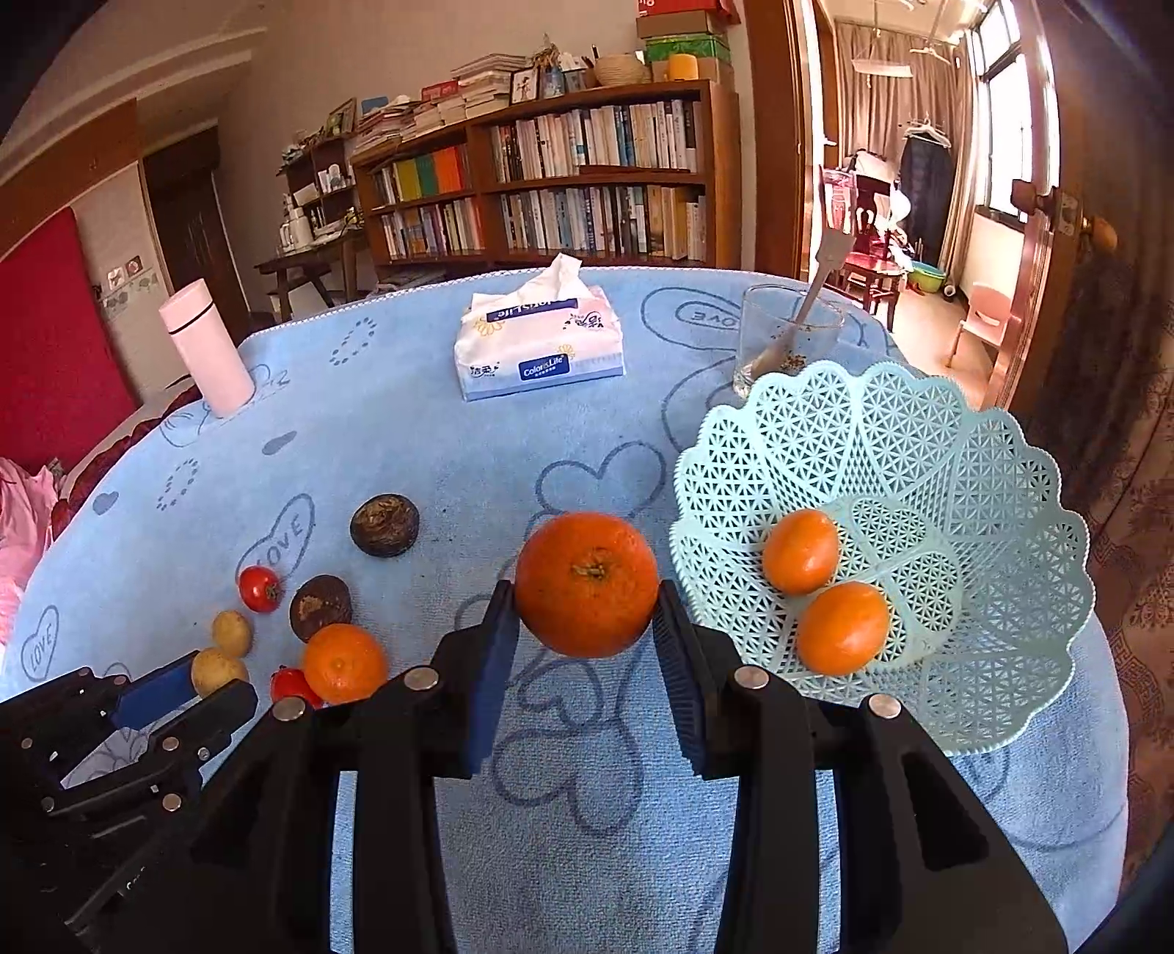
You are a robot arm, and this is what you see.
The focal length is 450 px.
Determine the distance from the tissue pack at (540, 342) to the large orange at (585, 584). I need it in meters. 0.251
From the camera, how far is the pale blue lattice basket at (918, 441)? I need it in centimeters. 21.0
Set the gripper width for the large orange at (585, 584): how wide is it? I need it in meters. 0.036
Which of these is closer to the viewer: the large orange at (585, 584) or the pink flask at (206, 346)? large orange
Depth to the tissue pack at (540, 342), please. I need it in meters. 0.319
